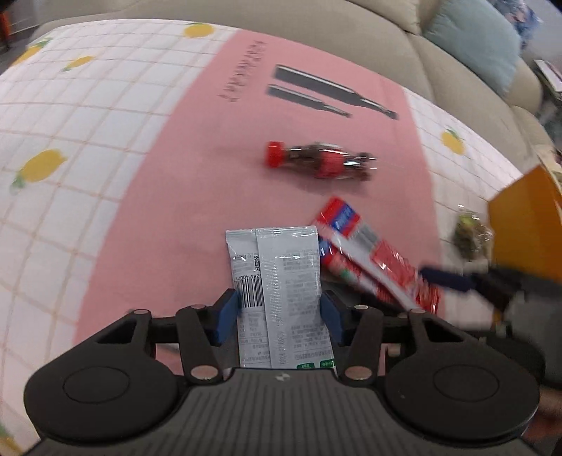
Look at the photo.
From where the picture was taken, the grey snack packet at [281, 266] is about 0.154 m away.
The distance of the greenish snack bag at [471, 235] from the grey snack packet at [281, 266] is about 0.208 m.
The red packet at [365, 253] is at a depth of 0.186 m.
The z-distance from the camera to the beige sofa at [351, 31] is 0.423 m.
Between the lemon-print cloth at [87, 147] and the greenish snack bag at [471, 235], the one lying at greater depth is the greenish snack bag.
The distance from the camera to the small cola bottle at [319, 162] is 0.206 m.
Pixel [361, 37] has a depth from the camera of 0.426 m.
